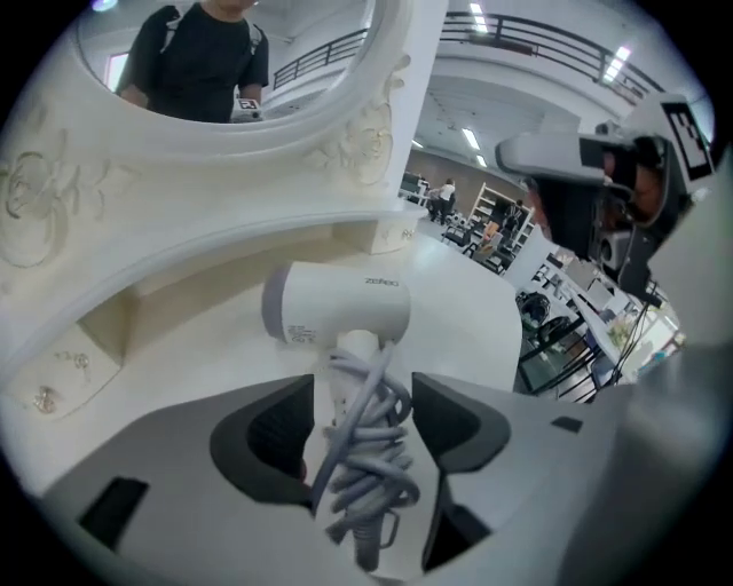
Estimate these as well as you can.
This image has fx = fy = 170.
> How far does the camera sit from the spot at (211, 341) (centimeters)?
13.1 cm, roughly.
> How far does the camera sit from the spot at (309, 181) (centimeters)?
25.0 cm, roughly.
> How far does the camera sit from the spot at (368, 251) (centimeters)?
31.7 cm, roughly.
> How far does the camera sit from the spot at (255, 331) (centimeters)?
15.5 cm, roughly.
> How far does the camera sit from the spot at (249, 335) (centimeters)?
14.9 cm, roughly.
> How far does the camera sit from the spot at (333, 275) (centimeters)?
13.4 cm, roughly.
